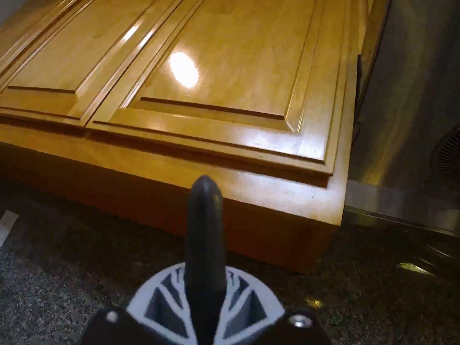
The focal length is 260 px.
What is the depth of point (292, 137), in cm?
36.0
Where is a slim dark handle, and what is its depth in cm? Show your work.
Position in the image: (205, 252)
Opposite edges: (184, 276), (225, 275)
Apparent size = √((225 − 184)² + (276 − 275)²) = 41 px
True size ≈ 1.6 cm
Depth = focal length × true size ÷ apparent size = 260 × 1.6 ÷ 41 = 10.1 cm
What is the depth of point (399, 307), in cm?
47.9
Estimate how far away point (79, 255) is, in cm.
67.5
